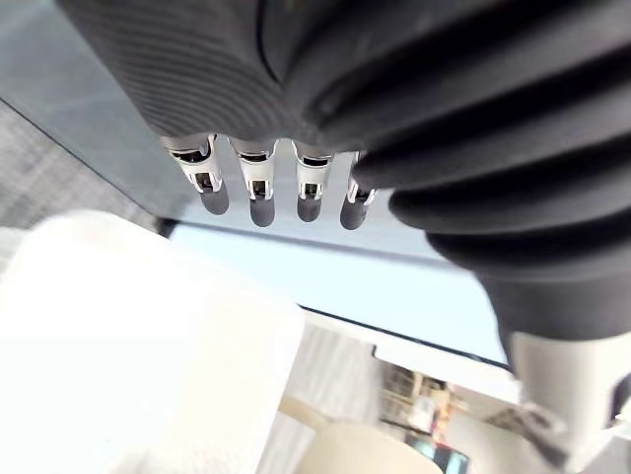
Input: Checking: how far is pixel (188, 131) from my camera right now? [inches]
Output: About 4 in.
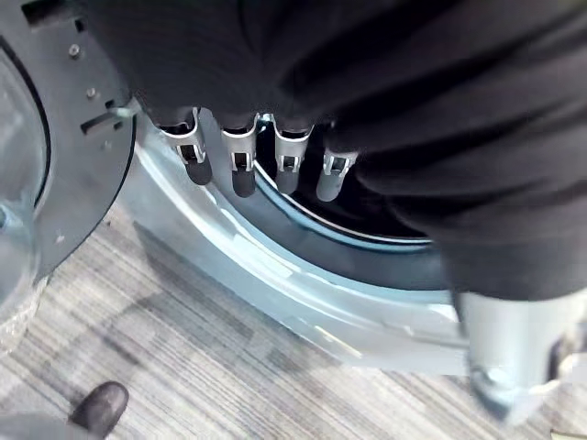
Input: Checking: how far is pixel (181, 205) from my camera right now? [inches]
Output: About 13 in.
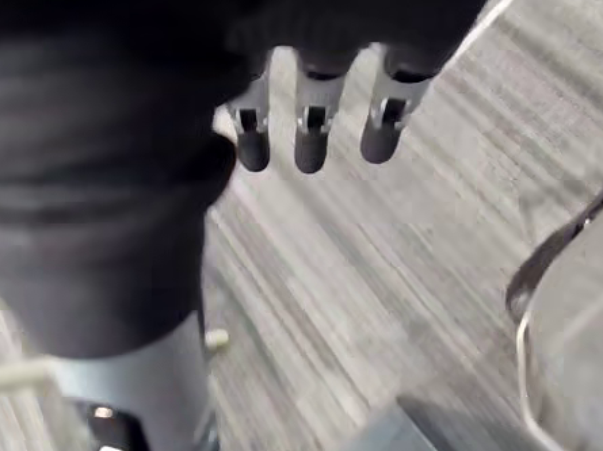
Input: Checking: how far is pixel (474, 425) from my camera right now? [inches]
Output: About 19 in.
